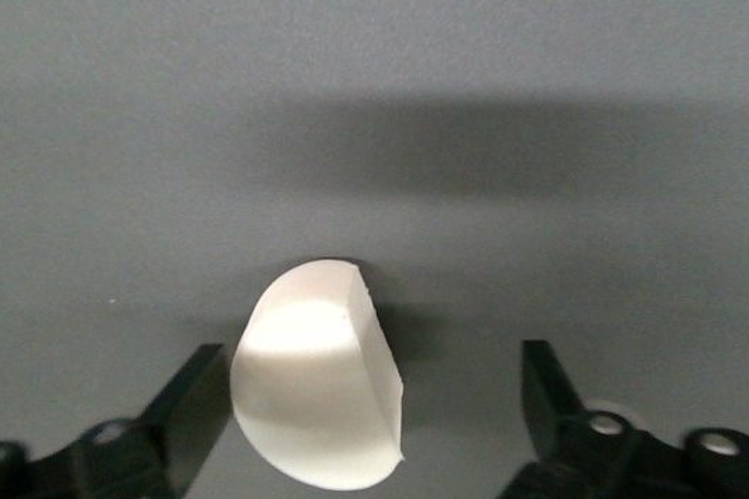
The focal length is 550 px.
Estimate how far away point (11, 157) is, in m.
0.165
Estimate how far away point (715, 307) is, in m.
0.178
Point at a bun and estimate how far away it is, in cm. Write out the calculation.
Location: (316, 396)
Edges: (235, 413), (391, 355)
Size in the image = √((391 − 235)² + (413 − 355)²) = 166 px
Actual size ≈ 4.7 cm
Depth = focal length × actual size / size in the image = 550 × 4.7 / 166 = 15.6 cm
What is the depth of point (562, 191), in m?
0.167
